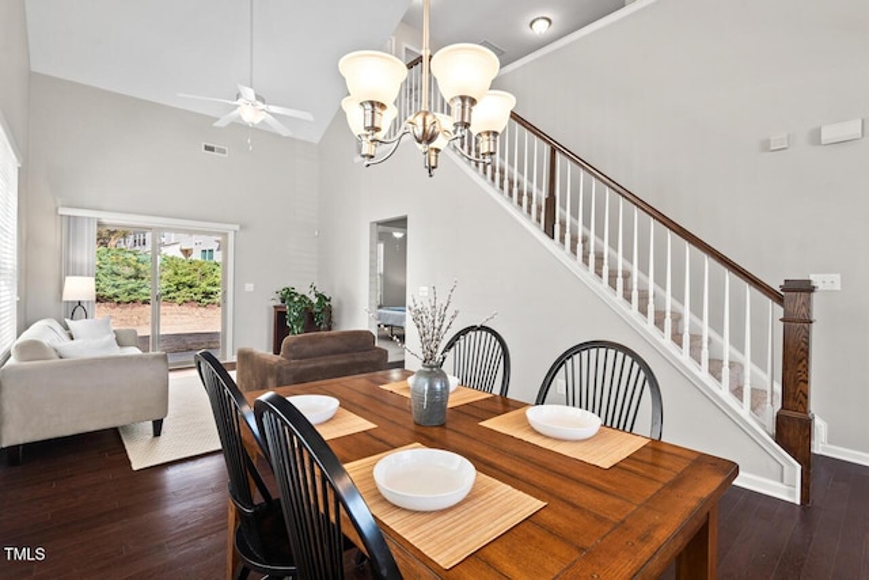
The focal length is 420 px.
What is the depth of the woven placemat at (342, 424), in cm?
148.3
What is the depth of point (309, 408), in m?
1.587
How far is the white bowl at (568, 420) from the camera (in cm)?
149.0
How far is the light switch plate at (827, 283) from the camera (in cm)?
302.3
